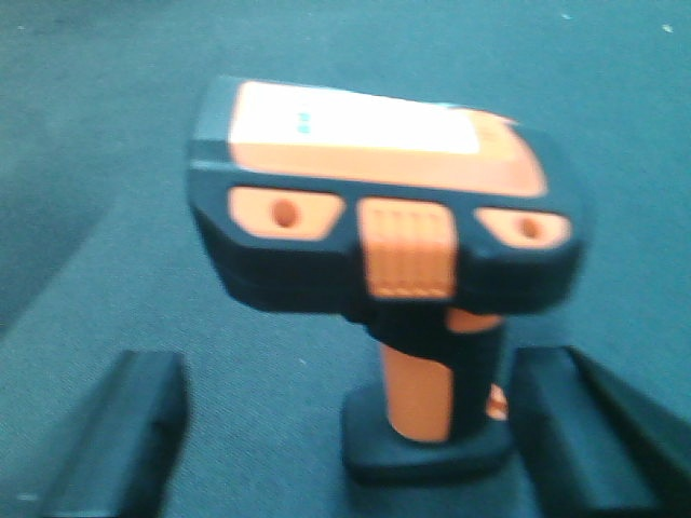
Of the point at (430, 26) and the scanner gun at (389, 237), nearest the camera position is the scanner gun at (389, 237).
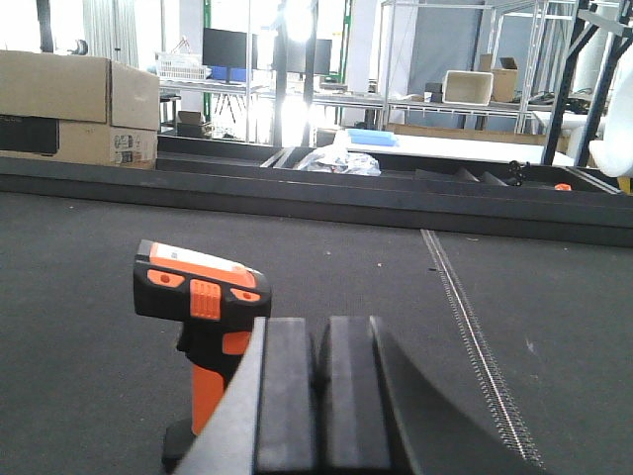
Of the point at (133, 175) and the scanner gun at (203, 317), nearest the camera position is the scanner gun at (203, 317).
